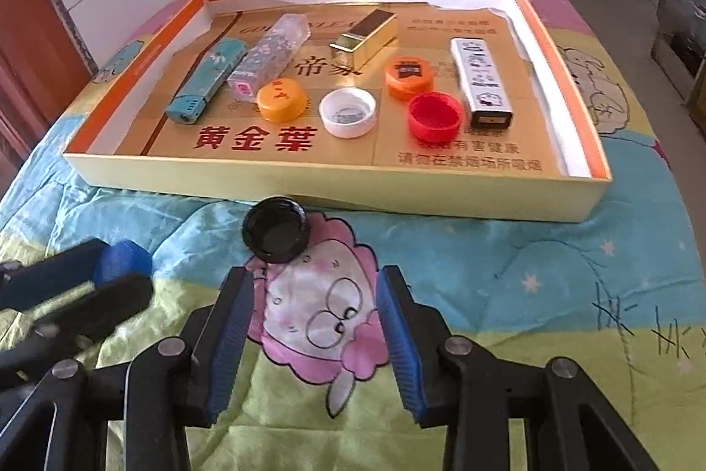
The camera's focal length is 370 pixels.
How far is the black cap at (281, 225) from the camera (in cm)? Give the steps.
True size ≈ 2.9 cm
Endpoints: (252, 252), (301, 207)
Size in pixels = √((301 − 252)² + (252 − 207)²) = 67 px
Distance from the camera = focal length × true size ÷ size in pixels = 370 × 2.9 ÷ 67 = 16.0 cm
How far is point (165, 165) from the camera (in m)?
0.170
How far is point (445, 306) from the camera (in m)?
0.135
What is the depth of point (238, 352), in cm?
9.3
